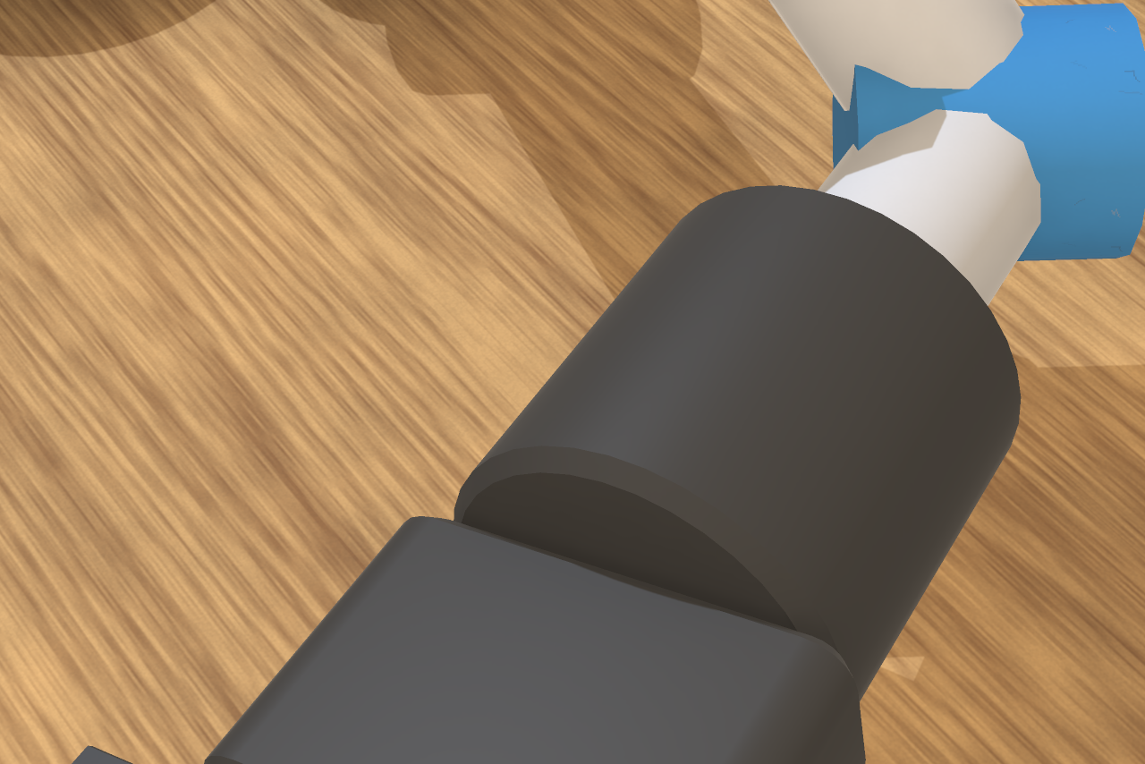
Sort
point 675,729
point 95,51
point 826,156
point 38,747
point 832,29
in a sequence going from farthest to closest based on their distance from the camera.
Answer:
point 95,51 → point 826,156 → point 38,747 → point 832,29 → point 675,729

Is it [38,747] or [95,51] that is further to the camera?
[95,51]

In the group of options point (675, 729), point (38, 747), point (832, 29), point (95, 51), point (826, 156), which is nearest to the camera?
point (675, 729)

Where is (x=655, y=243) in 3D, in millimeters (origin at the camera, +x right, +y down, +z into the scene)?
(21, -34, 507)

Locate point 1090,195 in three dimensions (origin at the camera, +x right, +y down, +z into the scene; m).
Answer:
(0.103, -0.037, 0.404)

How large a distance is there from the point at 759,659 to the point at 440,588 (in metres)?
0.055

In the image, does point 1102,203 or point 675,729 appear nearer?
point 675,729

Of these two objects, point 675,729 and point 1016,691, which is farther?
point 1016,691

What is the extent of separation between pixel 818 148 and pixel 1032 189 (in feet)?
0.425

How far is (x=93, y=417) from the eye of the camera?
48.0 centimetres

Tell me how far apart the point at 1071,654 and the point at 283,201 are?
8.91 inches

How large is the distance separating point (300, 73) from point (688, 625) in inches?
11.08

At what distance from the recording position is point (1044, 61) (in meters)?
0.401

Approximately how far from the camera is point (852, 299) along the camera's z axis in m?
0.340

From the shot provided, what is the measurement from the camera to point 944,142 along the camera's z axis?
393 mm

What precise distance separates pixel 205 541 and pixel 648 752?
0.187 metres

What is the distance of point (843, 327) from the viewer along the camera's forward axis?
336 millimetres

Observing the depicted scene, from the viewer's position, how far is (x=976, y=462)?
13.82 inches

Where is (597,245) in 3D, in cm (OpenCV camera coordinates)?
(0.6, -3.4, 50.7)

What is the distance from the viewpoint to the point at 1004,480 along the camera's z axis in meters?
0.458

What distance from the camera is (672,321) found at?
33.8cm

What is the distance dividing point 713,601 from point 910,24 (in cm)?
13.6

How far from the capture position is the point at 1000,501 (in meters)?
0.454
